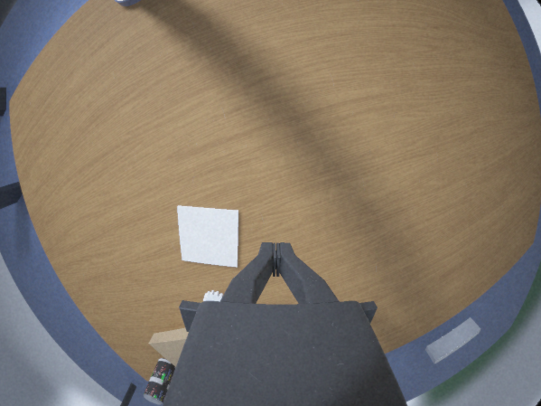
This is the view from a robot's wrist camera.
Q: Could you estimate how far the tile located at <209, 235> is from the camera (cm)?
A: Close to 29.9 centimeters.
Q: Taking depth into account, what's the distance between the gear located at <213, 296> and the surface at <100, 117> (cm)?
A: I'd say 36.4 centimeters.
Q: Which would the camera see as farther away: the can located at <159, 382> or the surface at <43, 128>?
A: Looks like the can located at <159, 382>.
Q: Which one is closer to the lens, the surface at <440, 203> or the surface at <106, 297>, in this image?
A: Looks like the surface at <440, 203>.
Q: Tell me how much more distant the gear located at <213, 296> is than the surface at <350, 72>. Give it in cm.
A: Just about 8.6 centimeters.
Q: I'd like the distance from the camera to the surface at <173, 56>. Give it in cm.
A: The depth is 22.9 centimeters.
